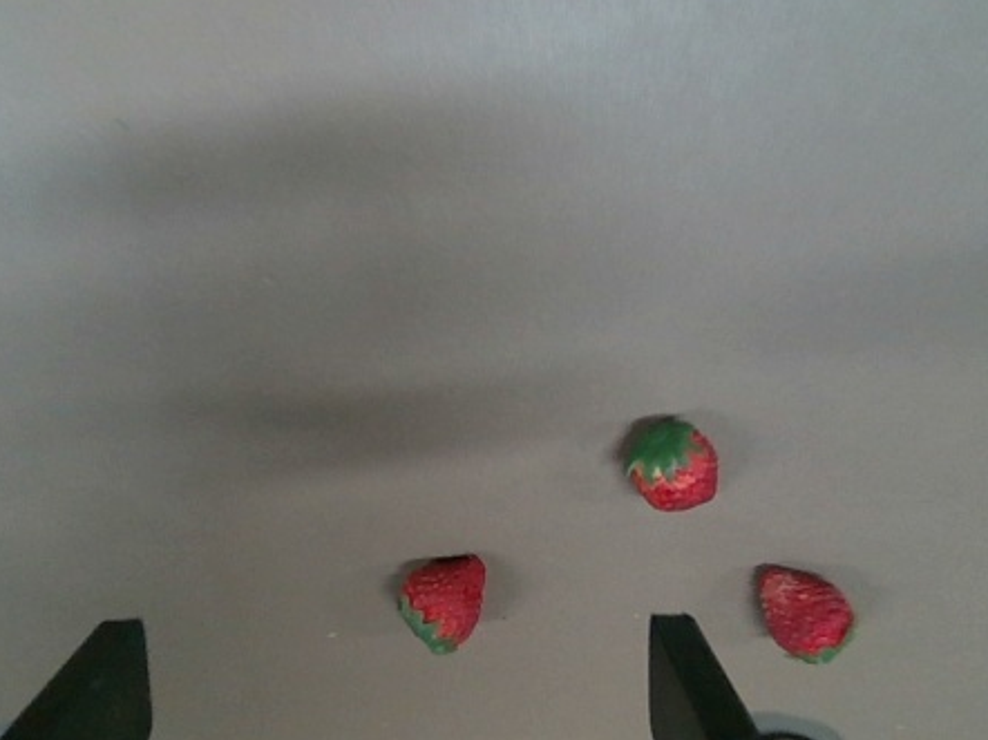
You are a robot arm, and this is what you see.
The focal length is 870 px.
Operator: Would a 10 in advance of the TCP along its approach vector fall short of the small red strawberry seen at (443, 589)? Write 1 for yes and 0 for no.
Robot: 0
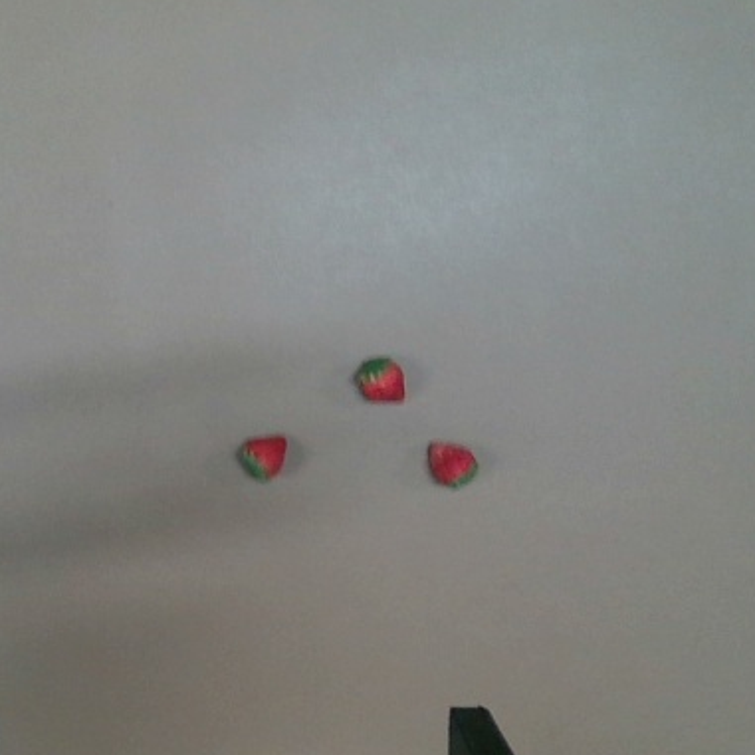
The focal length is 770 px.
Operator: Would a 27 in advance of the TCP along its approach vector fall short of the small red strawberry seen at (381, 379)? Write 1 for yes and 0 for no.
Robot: 0
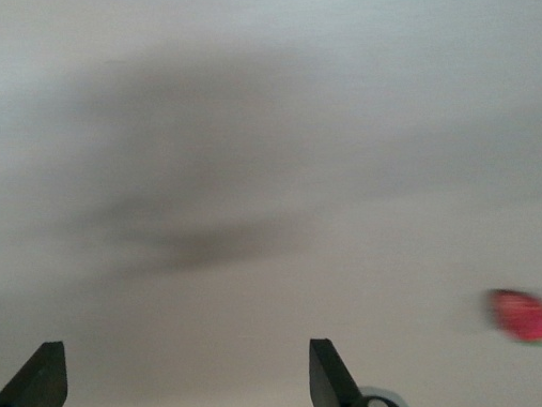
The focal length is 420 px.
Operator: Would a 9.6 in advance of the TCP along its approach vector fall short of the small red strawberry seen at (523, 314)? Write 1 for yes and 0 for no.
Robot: 0
